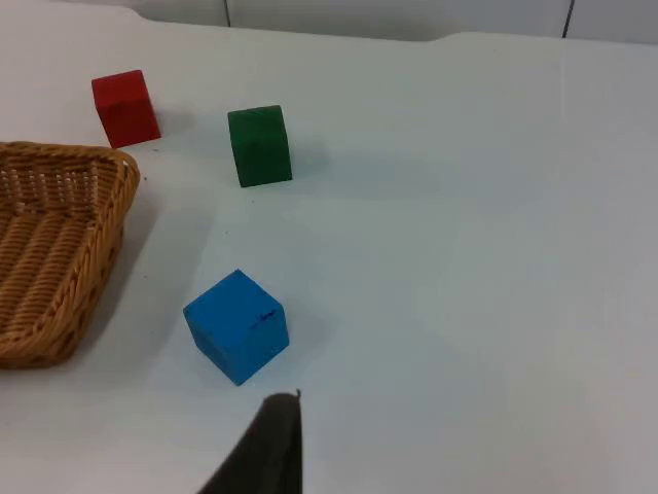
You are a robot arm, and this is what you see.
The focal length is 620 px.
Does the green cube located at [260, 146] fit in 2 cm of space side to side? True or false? False
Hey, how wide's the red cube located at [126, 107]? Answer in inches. Approx. 1.9 in
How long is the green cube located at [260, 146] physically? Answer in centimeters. Approx. 6.7 cm
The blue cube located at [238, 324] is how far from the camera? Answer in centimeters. Approx. 41.4 cm
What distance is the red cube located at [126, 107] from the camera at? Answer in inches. Approx. 23.0 in
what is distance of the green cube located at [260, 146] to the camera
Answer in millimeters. Approx. 539 mm
